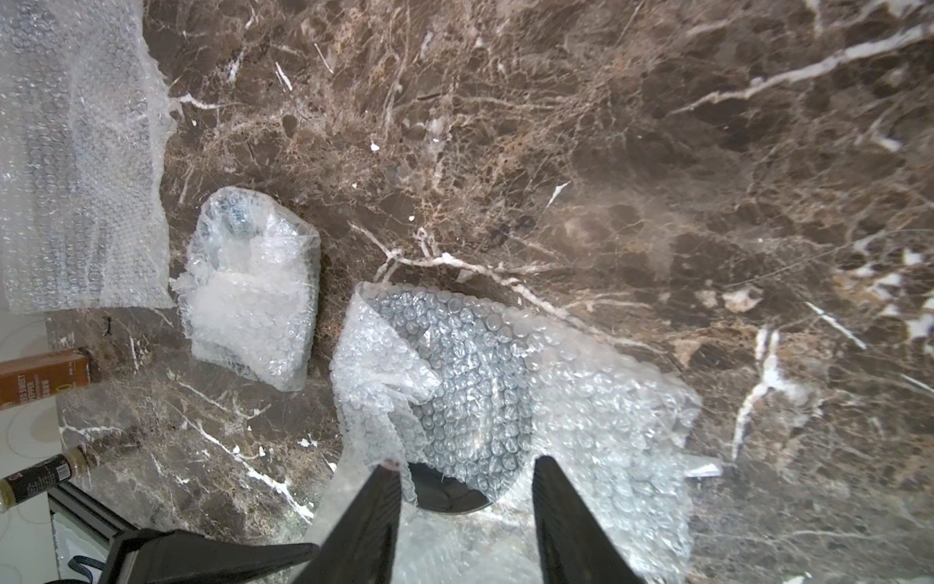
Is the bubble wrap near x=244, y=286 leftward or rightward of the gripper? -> Left.
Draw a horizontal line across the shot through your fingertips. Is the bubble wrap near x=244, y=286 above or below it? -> Above.
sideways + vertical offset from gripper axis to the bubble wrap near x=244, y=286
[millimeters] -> 175 millimeters to the left; 25 millimeters down.
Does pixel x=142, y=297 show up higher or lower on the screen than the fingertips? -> Higher.
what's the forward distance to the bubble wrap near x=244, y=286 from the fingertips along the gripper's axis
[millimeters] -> 166 millimeters.
